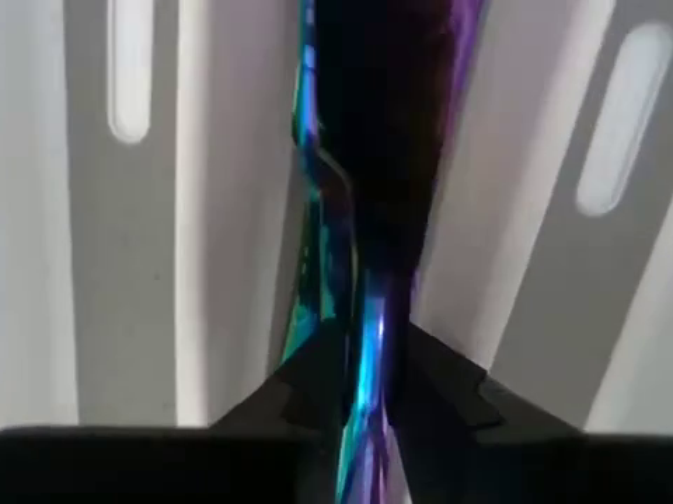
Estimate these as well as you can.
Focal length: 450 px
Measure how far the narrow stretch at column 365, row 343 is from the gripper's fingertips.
1.5 centimeters.
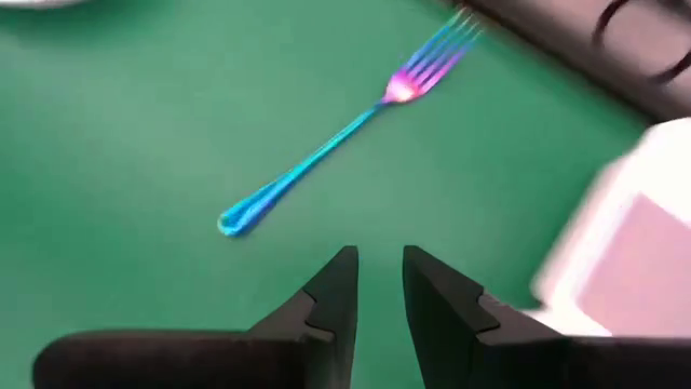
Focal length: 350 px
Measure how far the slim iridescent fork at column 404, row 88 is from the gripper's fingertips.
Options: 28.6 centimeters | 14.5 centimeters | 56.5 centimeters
14.5 centimeters
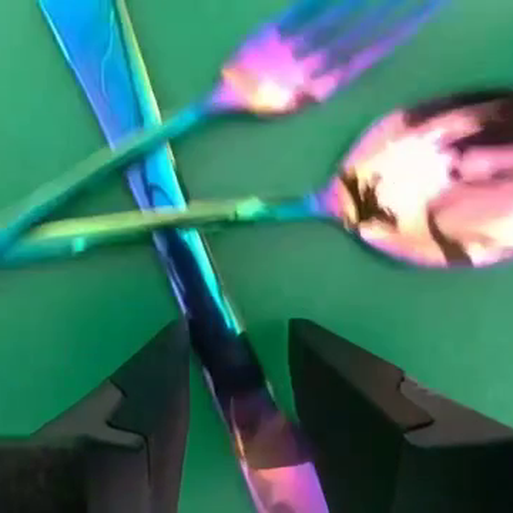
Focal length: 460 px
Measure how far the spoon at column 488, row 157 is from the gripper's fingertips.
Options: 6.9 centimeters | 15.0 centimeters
6.9 centimeters
